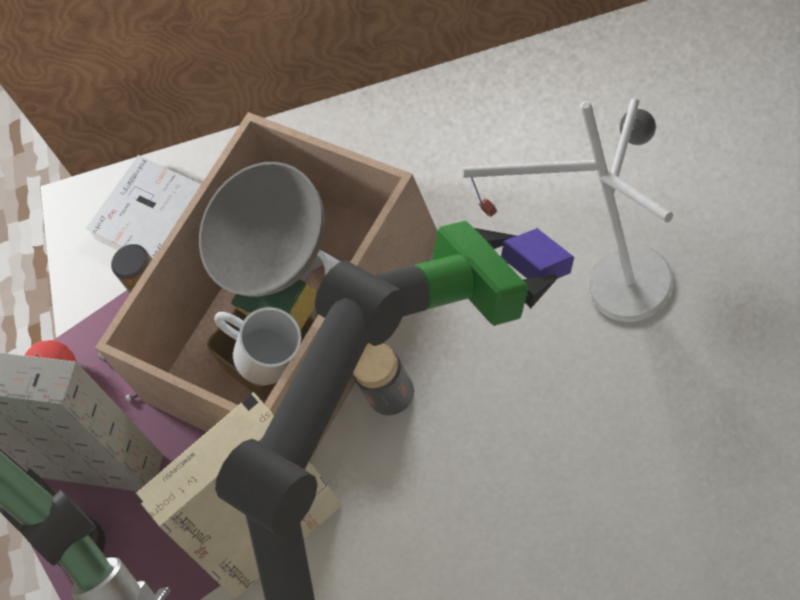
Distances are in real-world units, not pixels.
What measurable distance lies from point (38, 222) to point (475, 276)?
170.3 cm

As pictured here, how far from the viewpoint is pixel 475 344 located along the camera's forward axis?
2232 millimetres

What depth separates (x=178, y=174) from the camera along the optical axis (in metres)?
2.434

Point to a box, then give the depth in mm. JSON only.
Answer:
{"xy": [70, 426], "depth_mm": 2058}

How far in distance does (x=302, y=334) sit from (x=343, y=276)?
524mm

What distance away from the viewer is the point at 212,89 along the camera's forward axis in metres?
2.612

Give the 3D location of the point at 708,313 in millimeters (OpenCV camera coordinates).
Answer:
(394, 17, 2174)

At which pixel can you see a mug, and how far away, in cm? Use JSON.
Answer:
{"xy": [262, 343], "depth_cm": 217.1}

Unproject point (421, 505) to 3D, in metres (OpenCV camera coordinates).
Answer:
(0.027, 0.259, 2.146)

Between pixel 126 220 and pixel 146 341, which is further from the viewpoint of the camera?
pixel 126 220

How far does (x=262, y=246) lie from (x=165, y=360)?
0.711ft

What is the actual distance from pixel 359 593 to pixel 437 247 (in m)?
0.485

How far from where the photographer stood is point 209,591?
215.8 cm

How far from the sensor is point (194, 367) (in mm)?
2311

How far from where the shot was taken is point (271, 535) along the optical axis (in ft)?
5.373

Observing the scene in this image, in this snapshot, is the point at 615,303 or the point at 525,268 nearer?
the point at 525,268

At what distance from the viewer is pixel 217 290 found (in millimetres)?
2352

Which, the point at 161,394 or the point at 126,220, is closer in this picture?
the point at 161,394

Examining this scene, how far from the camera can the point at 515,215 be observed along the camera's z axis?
2308mm
